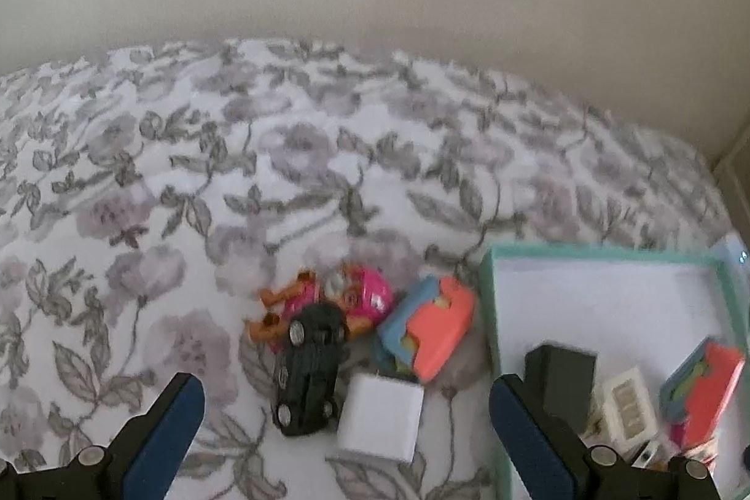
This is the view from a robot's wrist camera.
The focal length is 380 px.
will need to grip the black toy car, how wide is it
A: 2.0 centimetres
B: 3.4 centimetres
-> B
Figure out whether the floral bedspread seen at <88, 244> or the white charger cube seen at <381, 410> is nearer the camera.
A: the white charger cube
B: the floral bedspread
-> A
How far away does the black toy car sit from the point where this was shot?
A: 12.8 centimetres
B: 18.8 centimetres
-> B
